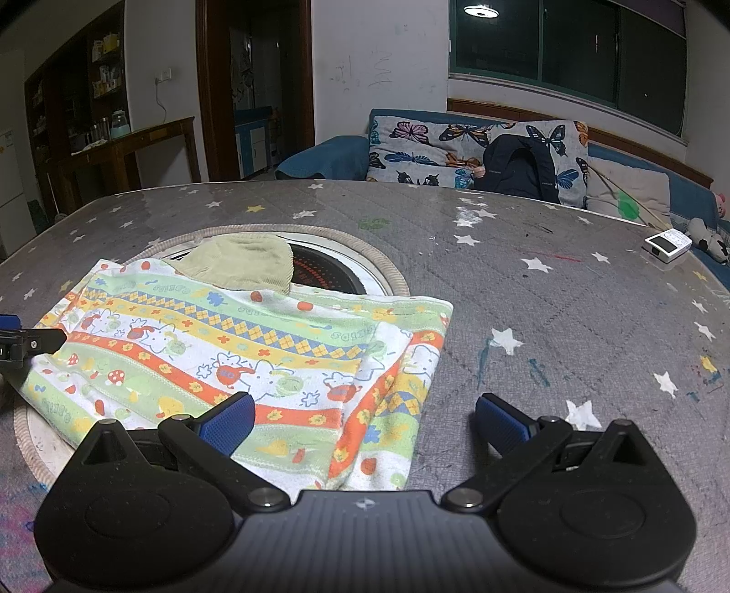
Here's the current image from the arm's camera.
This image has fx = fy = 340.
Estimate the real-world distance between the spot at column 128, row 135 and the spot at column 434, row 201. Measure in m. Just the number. 2.053
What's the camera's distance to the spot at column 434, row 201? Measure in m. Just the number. 0.388
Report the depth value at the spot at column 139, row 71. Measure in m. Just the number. 1.730
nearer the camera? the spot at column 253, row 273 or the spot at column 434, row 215 spot at column 253, row 273
